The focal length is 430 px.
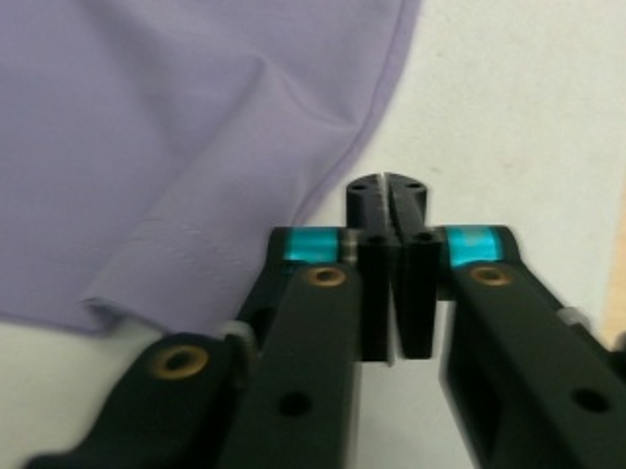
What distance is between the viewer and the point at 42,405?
111mm

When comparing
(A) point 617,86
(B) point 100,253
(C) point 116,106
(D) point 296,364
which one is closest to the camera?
(D) point 296,364

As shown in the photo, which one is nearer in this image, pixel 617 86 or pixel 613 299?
pixel 613 299

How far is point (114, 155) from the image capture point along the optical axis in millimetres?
138

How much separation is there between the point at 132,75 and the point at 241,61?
38 mm

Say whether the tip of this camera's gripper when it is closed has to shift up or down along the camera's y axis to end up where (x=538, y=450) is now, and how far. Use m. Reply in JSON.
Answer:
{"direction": "down", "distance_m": 0.020}

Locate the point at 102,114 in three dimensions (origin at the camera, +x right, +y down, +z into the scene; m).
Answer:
(-0.068, -0.039, 0.144)

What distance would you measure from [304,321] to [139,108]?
0.112 metres

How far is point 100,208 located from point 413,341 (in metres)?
0.098

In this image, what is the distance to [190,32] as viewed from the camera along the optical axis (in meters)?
0.164

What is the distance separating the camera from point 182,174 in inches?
5.27

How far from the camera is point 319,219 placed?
131mm

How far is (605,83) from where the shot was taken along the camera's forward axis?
174 millimetres

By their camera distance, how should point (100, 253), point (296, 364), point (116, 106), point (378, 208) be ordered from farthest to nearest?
point (116, 106) → point (100, 253) → point (378, 208) → point (296, 364)

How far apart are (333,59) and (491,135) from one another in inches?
2.66

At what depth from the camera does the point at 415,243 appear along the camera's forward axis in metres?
0.083

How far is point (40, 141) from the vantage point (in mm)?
137

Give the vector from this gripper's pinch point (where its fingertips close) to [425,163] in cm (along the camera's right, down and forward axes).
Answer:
(2.2, -3.2, 3.5)

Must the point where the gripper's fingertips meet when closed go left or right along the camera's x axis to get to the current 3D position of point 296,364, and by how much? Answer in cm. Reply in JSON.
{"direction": "left", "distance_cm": 2.0}

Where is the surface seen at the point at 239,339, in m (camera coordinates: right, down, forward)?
(-0.011, 0.016, 0.067)

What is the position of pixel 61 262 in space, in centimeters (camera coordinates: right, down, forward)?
(-6.9, 0.8, 12.3)

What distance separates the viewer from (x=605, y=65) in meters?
0.179

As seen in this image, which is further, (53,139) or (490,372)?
(53,139)

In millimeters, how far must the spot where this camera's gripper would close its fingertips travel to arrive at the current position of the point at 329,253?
27

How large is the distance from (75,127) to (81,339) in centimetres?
6.8
